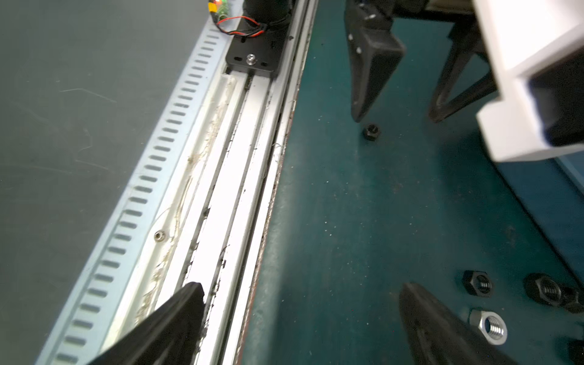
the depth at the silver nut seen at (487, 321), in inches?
7.7 inches

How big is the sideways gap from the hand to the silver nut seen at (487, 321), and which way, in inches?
right: 7.1 inches

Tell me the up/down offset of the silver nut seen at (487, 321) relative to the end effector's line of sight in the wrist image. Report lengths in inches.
down: 4.5 inches

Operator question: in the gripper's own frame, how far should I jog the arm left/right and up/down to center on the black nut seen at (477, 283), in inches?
right: 6.9 inches; down: 3.4 inches

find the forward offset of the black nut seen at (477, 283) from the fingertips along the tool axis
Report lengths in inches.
3.0 inches

